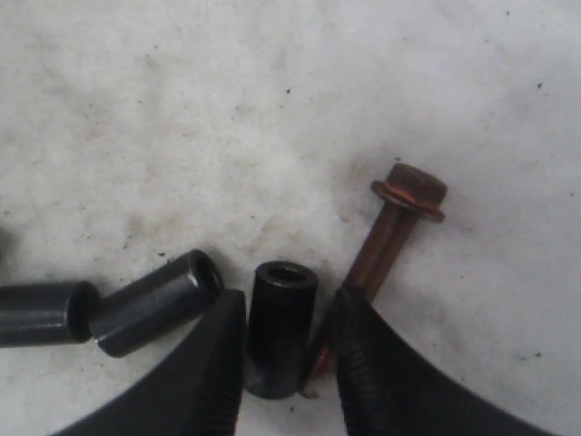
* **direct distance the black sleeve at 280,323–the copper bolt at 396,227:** 4 cm
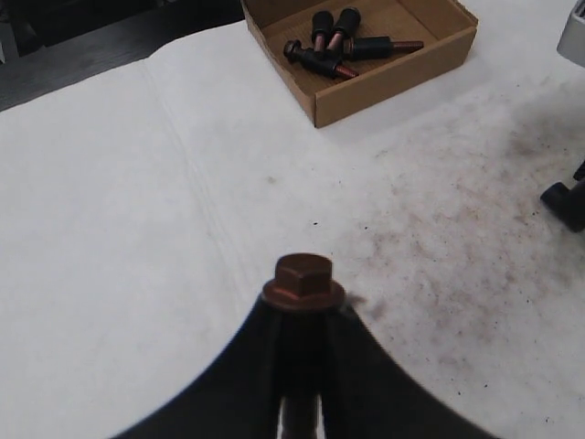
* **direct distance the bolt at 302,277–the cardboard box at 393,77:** 31 cm
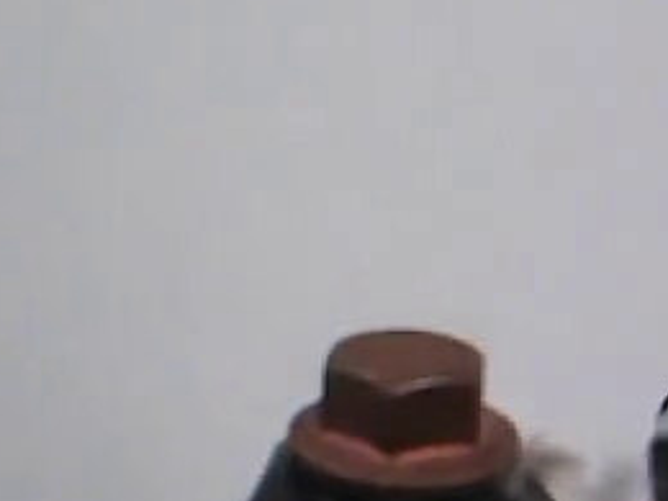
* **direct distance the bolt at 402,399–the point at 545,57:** 57 cm
